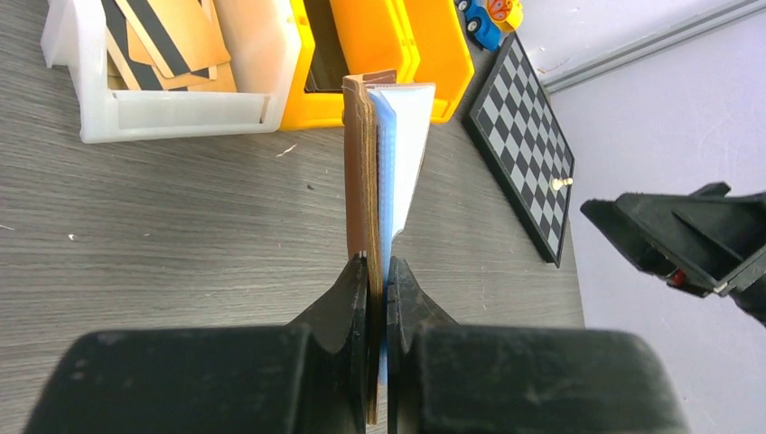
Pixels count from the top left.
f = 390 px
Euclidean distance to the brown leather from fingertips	6.5cm
